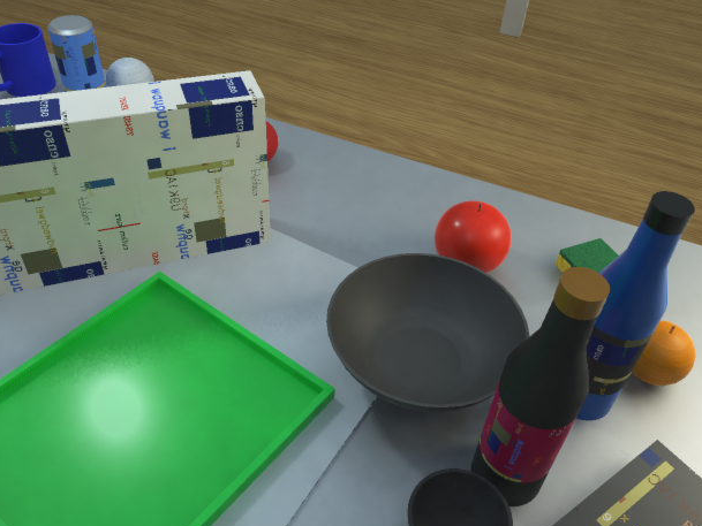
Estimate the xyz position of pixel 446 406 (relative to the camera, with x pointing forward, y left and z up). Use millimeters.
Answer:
(542, -78, -117)

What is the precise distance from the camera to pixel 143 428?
0.574 metres

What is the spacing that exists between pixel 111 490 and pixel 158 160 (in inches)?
11.76

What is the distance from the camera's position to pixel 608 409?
60.4cm

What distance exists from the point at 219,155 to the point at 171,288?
0.145m

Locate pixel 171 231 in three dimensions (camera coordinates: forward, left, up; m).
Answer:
(0.701, 0.188, 0.033)

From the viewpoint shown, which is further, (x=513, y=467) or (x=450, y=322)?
(x=450, y=322)

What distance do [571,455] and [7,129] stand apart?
1.844 feet

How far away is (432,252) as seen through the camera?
76.5cm

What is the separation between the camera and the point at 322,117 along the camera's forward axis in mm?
2361

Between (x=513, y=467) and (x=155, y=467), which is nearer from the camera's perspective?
(x=513, y=467)

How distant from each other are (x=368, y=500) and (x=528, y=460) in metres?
0.136

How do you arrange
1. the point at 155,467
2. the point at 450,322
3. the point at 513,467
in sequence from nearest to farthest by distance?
the point at 513,467
the point at 155,467
the point at 450,322

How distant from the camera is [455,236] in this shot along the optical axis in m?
0.694

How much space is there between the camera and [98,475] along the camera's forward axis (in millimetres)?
541

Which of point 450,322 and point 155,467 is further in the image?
point 450,322

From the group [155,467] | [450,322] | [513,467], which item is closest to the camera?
[513,467]

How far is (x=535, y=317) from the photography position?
0.700 m

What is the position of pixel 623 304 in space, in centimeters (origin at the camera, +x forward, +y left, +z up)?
(51.3, -21.2, -3.2)

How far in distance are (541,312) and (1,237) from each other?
54.3 centimetres

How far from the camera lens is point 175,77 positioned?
251.0cm

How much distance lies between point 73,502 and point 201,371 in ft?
0.496

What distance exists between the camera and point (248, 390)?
1.994 feet
